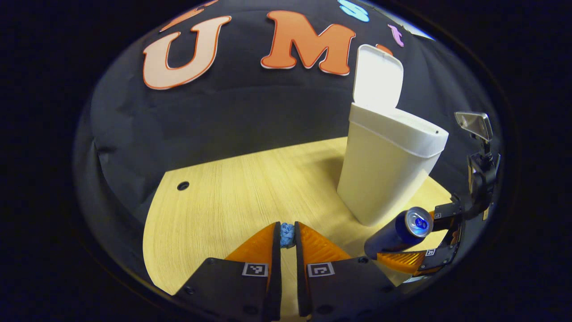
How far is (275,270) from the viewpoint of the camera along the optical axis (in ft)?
0.212

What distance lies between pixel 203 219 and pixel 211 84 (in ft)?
1.532

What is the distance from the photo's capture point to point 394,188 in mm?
219

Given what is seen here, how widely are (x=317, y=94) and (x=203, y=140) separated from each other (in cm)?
49.3

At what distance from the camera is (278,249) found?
9.2 cm

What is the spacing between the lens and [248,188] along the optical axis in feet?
1.481

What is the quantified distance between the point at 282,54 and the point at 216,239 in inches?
25.73

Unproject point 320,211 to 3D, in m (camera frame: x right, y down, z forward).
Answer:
(0.096, 0.153, 0.374)

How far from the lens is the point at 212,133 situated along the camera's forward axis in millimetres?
468

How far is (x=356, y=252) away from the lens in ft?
0.824

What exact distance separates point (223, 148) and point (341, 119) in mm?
570

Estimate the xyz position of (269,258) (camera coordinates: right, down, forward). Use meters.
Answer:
(-0.012, 0.075, 0.078)

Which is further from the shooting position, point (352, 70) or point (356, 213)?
point (352, 70)

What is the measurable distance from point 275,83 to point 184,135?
0.391 meters

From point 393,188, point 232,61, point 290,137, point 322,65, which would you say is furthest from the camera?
point 290,137

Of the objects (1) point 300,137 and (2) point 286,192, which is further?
(1) point 300,137

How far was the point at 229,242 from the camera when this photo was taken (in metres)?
0.281

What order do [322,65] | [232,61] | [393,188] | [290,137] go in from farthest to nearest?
[290,137] → [322,65] → [232,61] → [393,188]

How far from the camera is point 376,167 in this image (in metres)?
0.258

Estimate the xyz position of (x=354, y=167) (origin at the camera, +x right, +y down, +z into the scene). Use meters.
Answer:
(0.173, 0.011, 0.335)

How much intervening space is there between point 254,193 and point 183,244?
0.940 ft

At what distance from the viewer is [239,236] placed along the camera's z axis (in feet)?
0.979
